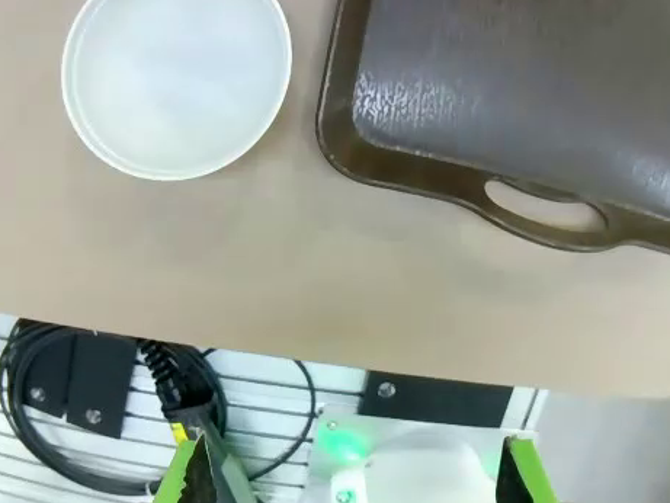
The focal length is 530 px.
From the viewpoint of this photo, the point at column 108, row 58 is 0.25m away.
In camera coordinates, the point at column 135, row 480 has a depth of 0.47m.
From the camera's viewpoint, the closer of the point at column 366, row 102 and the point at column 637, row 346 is the point at column 366, row 102.
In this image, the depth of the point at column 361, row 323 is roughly 0.30m.
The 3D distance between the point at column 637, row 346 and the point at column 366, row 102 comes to 0.24m.
